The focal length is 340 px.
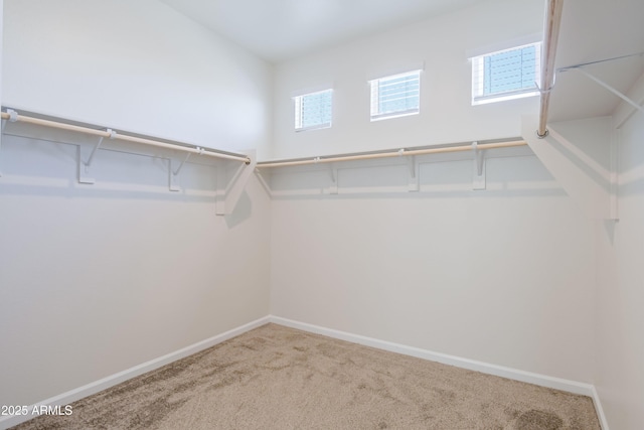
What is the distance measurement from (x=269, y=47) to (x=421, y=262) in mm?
2498

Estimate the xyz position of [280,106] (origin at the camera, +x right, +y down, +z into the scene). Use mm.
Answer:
(-455, -1183, 3752)

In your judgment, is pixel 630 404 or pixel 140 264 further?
pixel 140 264

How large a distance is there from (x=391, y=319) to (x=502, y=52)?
230 cm

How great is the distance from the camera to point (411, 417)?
2051mm

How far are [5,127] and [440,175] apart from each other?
285cm

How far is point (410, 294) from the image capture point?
2.94 m

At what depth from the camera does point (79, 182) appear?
2215 millimetres

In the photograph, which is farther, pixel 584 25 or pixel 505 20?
pixel 505 20

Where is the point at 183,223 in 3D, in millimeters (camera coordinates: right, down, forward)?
(-1150, 67, 2865)

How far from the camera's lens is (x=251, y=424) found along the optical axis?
1983 mm

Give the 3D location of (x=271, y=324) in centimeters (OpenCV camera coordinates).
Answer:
(-54, 117, 368)

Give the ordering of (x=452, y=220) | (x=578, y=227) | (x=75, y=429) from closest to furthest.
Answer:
(x=75, y=429) < (x=578, y=227) < (x=452, y=220)

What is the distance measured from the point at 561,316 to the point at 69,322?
3.25m

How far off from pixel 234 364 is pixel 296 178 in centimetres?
182

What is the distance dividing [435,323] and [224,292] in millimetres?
1890

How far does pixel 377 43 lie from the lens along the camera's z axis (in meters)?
3.11

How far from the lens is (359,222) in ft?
10.5

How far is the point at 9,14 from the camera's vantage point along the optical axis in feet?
6.38

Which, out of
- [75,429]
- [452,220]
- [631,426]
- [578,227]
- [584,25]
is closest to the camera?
[584,25]

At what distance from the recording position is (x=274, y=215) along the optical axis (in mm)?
3740

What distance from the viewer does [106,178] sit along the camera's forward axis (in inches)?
92.4

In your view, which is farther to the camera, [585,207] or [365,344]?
[365,344]
